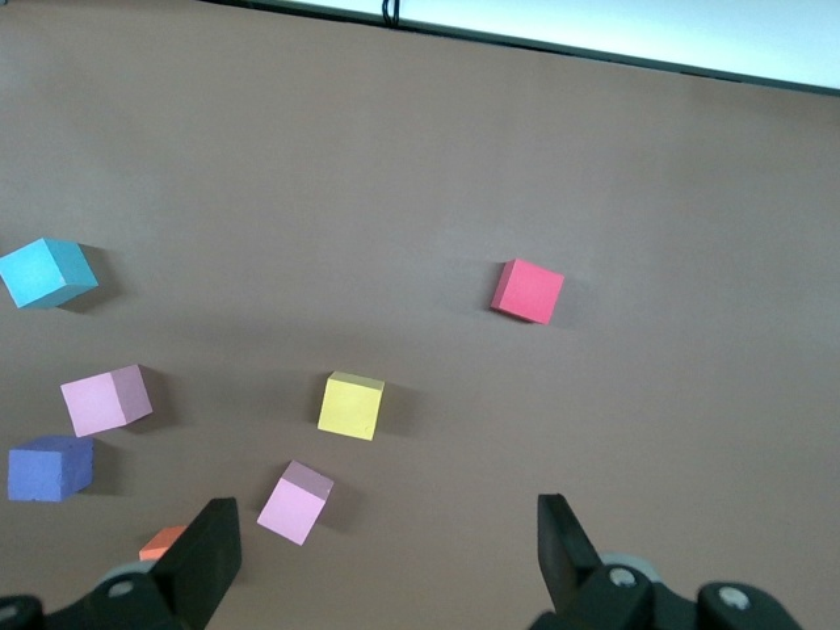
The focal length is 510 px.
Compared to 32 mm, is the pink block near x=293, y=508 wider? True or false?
True
